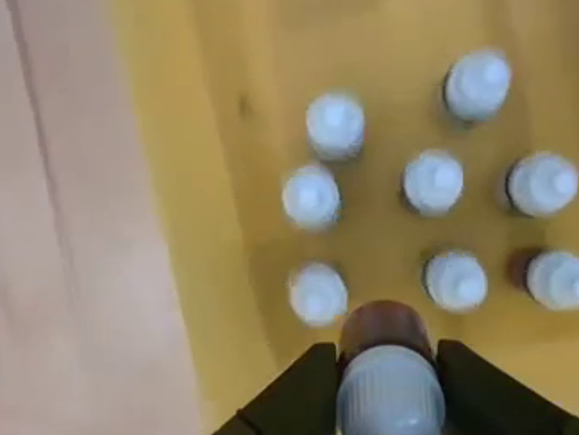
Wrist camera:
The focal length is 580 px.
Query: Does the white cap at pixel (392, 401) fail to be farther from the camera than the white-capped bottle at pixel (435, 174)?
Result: yes
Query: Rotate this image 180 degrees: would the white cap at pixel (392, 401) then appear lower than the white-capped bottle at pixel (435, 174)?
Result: no
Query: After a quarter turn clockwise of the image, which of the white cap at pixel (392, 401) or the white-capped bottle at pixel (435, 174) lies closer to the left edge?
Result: the white cap
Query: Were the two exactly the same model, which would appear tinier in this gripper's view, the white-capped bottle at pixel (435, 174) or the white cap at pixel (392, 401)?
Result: the white-capped bottle
